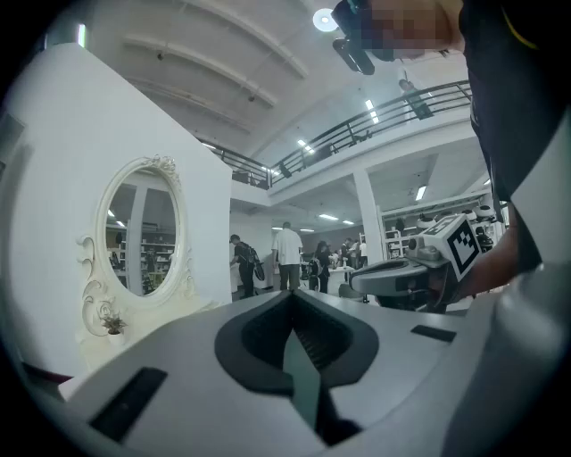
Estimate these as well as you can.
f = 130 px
So how far away from us is the spot at pixel (279,124) in this picture? Tell me briefly.
About 3.73 metres from the camera.
So how far away from us is the spot at pixel (244,145) in this picture? Tell me briefly.
About 4.82 metres from the camera.
So how far away from us is the spot at pixel (240,228) in this picture? Tell me briefly.
About 4.09 metres from the camera.
So how far away from us is the spot at pixel (174,311) in this picture? Tell me briefly.
About 0.47 metres from the camera.
So how far away from us is the spot at pixel (310,103) in this picture? Tell me briefly.
About 3.07 metres from the camera.
